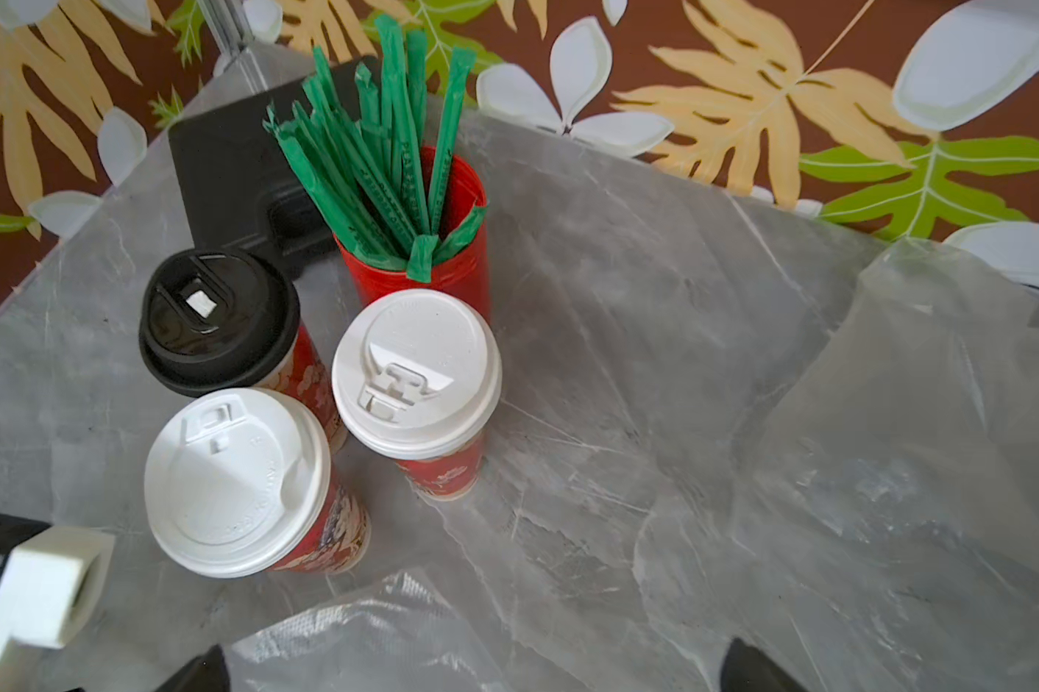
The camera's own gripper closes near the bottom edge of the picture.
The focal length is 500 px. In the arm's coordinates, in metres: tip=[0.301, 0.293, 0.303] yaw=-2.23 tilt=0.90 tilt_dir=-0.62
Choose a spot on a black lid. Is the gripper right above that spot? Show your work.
Black lid: at (218, 326)
Spot straight below the gripper: (487, 658)
Offset right in the image ≈ -0.138 m
Offset up in the image ≈ 0.150 m
Image right, in the arm's axes = (cos(yaw), sin(yaw)) = (cos(-2.23), sin(-2.23)) = (-0.612, -0.790)
Image up, in the arm's axes = (-sin(yaw), cos(yaw)) = (0.790, -0.612)
Move = offset right × image right + offset up × image up = -0.138 × (-0.612, -0.790) + 0.150 × (0.790, -0.612) = (0.203, 0.017) m
Target = tip + move = (0.301, 0.293) + (0.203, 0.017) = (0.504, 0.310) m
Distance to move = √(0.203² + 0.017²) = 0.204 m
Lined up (within 0.02 m)? 0.204 ≥ 0.02, so no
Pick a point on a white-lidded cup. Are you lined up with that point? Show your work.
White-lidded cup: at (253, 507)
Spot straight below the gripper: (487, 658)
Offset right in the image ≈ -0.104 m
Offset up in the image ≈ 0.060 m
Image right, in the arm's axes = (cos(yaw), sin(yaw)) = (cos(-2.23), sin(-2.23)) = (-0.612, -0.790)
Image up, in the arm's axes = (-sin(yaw), cos(yaw)) = (0.790, -0.612)
Move = offset right × image right + offset up × image up = -0.104 × (-0.612, -0.790) + 0.060 × (0.790, -0.612) = (0.111, 0.045) m
Target = tip + move = (0.301, 0.293) + (0.111, 0.045) = (0.412, 0.338) m
Distance to move = √(0.111² + 0.045²) = 0.120 m
Lined up (within 0.02 m)? 0.120 ≥ 0.02, so no
